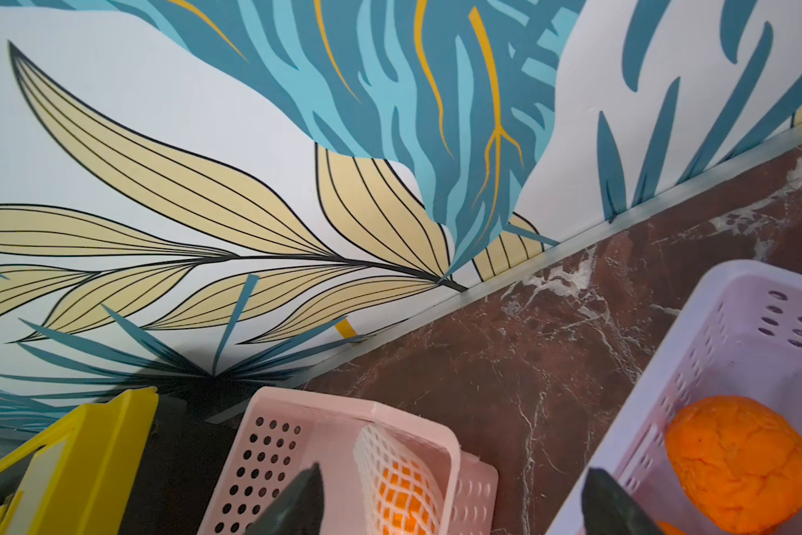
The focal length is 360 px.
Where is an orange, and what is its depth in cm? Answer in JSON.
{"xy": [740, 456], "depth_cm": 17.6}
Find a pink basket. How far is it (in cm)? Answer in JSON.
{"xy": [297, 429], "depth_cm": 40.8}
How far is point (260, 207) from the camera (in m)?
0.30
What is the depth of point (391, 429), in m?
0.30
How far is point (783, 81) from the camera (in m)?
0.28
